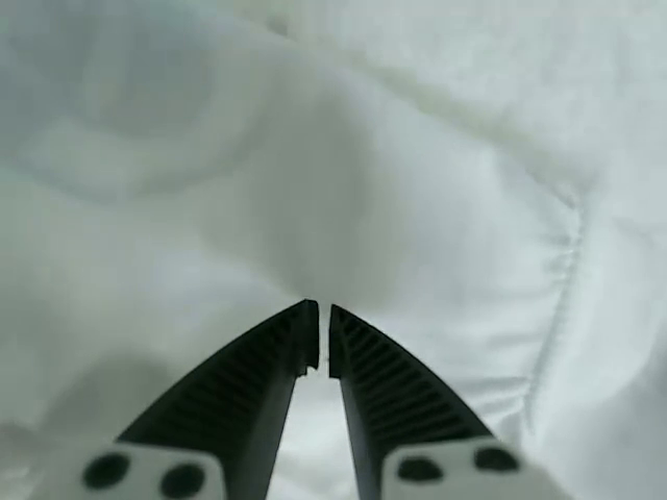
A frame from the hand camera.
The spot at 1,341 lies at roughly 0.141 meters from the camera.
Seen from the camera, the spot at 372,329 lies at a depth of 0.119 meters.
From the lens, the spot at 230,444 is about 0.083 meters away.
